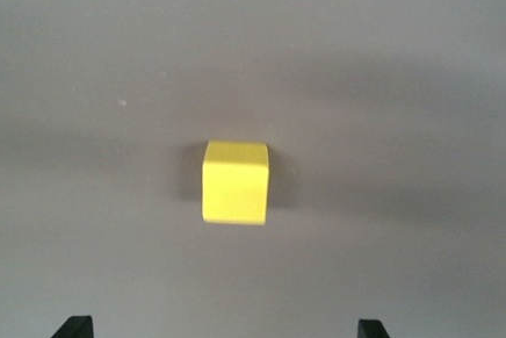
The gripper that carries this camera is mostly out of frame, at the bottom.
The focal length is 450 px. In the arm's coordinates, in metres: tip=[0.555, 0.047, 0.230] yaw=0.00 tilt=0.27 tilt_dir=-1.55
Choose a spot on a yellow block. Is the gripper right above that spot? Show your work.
Yellow block: pixel (235, 165)
Where the gripper would land: (241, 132)
Gap right in the image ~ -0.005 m
Gap up in the image ~ -0.010 m
Image right, in the arm's axes = (cos(yaw), sin(yaw)) = (cos(0.00), sin(0.00)) = (1.000, 0.000)
Image up, in the arm's axes = (-sin(yaw), cos(yaw)) = (0.000, 1.000)
Move = gap right * image right + gap up * image up = -0.005 * (1.000, 0.000) + (-0.010) * (0.000, 1.000) = (-0.005, -0.010) m
New position = tip + move = (0.555, 0.047) + (-0.005, -0.010) = (0.550, 0.037) m
Distance to move = sqrt((-0.005)**2 + (-0.010)**2) = 0.011 m
Lined up (within 0.02 m)? 0.011 < 0.02, so yes
